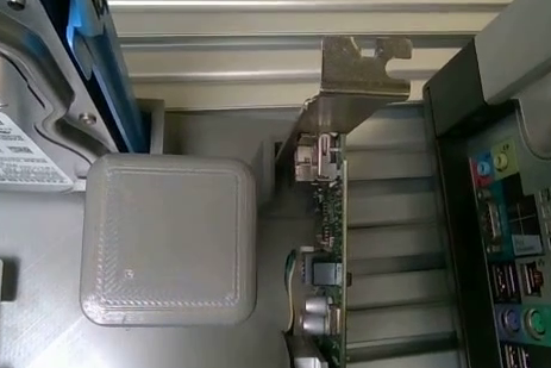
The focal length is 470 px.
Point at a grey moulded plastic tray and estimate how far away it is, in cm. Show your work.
Location: (169, 220)
Edges: (83, 240), (255, 240)
Apparent size = 255 - 83 = 172 px
Real size ≈ 2.7 cm
Depth = focal length * real size / apparent size = 470 * 2.7 / 172 = 7.4 cm
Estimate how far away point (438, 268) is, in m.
0.23
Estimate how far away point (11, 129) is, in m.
0.12
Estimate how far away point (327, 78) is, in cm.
9.6
